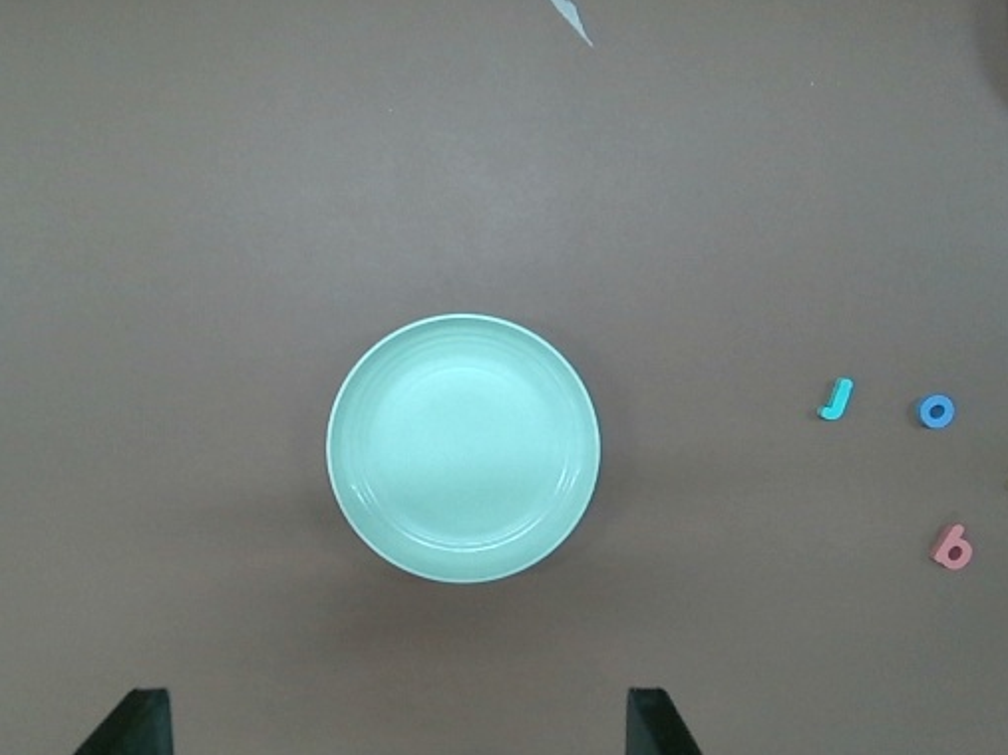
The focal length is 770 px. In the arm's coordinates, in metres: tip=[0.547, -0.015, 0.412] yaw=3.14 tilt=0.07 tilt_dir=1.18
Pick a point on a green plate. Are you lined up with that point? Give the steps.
Green plate: at (464, 426)
Spot straight below the gripper: (451, 411)
Gap right in the image ≈ 0.009 m
Gap up in the image ≈ -0.011 m
Image right, in the arm's axes = (cos(yaw), sin(yaw)) = (cos(3.14), sin(3.14)) = (-1.000, 0.002)
Image up, in the arm's axes = (-sin(yaw), cos(yaw)) = (-0.002, -1.000)
Move = gap right × image right + gap up × image up = 0.009 × (-1.000, 0.002) + (-0.011) × (-0.002, -1.000) = (-0.009, 0.011) m
Goal = tip + move = (0.547, -0.015) + (-0.009, 0.011) = (0.538, -0.004) m
Distance to move = √((-0.009)² + 0.011²) = 0.014 m
Lined up (within 0.02 m)? 0.014 < 0.02, so yes
